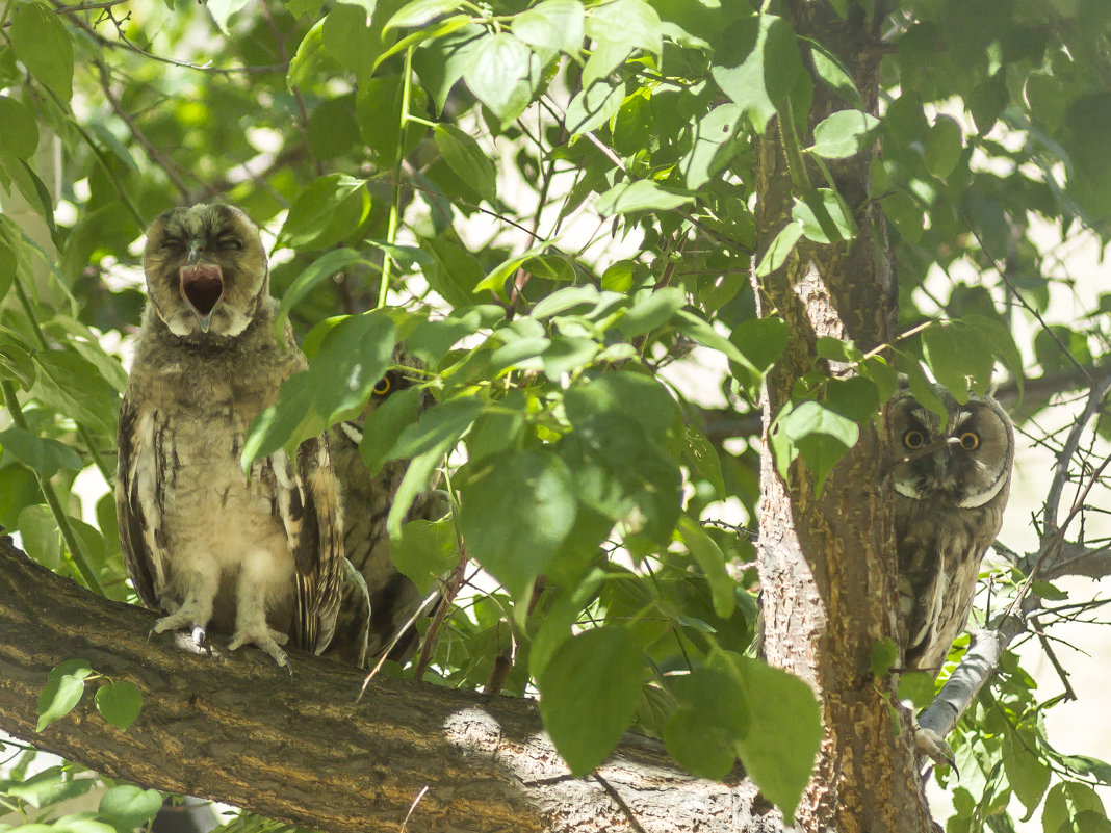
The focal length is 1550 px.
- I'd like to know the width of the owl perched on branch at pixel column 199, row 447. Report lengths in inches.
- About 5.5 inches.
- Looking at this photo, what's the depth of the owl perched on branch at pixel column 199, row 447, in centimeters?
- I'd say 102.6 centimeters.
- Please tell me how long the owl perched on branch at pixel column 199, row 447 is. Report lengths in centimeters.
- My estimate is 31.3 centimeters.
